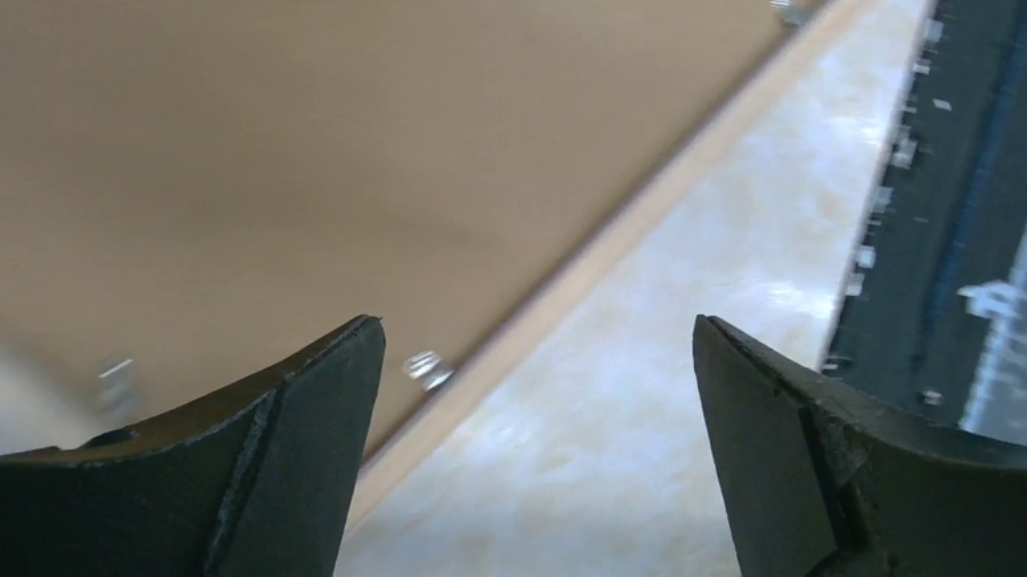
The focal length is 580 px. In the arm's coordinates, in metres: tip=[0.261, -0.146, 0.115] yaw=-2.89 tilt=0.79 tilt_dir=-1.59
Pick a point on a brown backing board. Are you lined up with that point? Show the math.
Brown backing board: at (307, 133)
Going straight down, the gripper lands at: (473, 274)
Offset right in the picture: about -0.066 m
Offset up in the picture: about 0.058 m
Picture right, in the arm's axes = (cos(yaw), sin(yaw)) = (cos(-2.89), sin(-2.89)) = (-0.969, -0.249)
Picture up, in the arm's axes = (-sin(yaw), cos(yaw)) = (0.249, -0.969)
Move = offset right * picture right + offset up * picture up = -0.066 * (-0.969, -0.249) + 0.058 * (0.249, -0.969) = (0.078, -0.040) m
Target = tip + move = (0.261, -0.146) + (0.078, -0.040) = (0.339, -0.186) m
Distance to move = sqrt(0.078^2 + (-0.040)^2) = 0.088 m
Lined up (within 0.02 m)? 0.088 >= 0.02, so no
